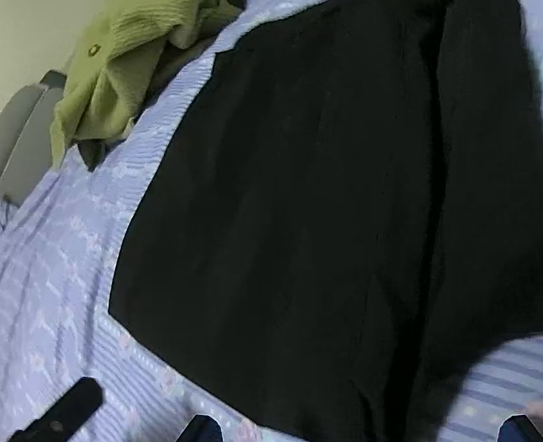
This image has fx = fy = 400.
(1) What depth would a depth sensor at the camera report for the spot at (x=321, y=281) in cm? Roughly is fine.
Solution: 16 centimeters
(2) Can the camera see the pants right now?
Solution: Yep
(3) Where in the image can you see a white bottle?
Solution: No white bottle in view
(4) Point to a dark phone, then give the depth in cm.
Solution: No dark phone visible
